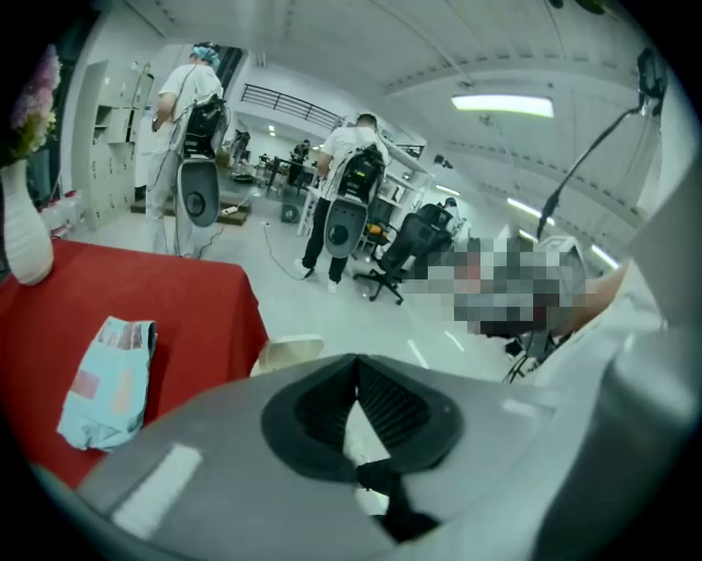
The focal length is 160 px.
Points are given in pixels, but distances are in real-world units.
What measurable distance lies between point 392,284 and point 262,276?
154.6 centimetres

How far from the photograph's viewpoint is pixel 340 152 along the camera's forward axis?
111.4 centimetres

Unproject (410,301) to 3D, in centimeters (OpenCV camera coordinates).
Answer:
(81.1, 39.2, 216.0)

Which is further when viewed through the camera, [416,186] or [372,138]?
[416,186]

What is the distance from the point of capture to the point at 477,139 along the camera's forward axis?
2206 millimetres

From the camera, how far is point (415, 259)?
1576mm

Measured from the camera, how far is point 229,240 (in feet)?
5.449

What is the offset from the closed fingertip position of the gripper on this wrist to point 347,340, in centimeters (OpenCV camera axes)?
(-4.0, 47.5, 113.4)

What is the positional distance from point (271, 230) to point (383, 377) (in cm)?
256.5

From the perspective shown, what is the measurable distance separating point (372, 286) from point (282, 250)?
1216 mm

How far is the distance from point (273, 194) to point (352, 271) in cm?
243.0

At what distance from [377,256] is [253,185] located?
3.352 meters

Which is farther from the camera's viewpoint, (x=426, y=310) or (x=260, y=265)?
(x=426, y=310)

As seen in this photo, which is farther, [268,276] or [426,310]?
[426,310]

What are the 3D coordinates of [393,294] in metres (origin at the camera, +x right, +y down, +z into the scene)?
(0.557, 0.279, 2.142)

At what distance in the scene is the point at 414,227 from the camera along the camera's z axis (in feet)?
4.536

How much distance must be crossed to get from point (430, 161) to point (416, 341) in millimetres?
3925

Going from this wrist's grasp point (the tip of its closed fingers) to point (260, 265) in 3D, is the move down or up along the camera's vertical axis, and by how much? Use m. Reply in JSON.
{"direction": "up", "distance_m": 0.129}

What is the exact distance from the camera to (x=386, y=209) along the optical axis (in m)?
2.948

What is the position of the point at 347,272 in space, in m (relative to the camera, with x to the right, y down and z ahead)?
(-0.054, -0.013, 2.133)

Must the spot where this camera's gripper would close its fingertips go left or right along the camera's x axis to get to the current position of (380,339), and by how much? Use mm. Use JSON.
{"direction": "right", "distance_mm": 247}

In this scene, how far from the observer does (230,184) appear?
2.714 metres

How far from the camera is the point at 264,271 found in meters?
1.513

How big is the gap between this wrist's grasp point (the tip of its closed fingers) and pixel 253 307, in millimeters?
319

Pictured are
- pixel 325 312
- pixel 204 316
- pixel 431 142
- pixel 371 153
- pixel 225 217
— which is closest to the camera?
pixel 204 316

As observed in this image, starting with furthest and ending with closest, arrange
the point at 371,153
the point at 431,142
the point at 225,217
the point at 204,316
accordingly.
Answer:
the point at 431,142 → the point at 225,217 → the point at 371,153 → the point at 204,316

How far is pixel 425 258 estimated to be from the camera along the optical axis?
1.595 m
